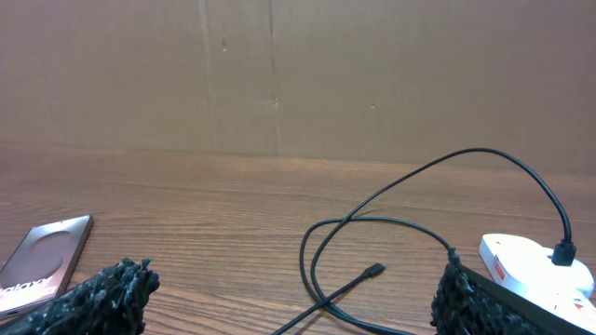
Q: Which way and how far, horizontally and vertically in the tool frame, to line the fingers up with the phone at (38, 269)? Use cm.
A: left 30.2 cm, down 18.5 cm
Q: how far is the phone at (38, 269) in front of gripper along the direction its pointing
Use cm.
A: about 19.5 cm
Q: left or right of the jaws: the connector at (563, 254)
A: right
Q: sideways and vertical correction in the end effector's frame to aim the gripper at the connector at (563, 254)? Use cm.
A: right 23.5 cm, down 10.9 cm
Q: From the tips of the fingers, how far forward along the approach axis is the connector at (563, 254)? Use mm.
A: about 137 mm
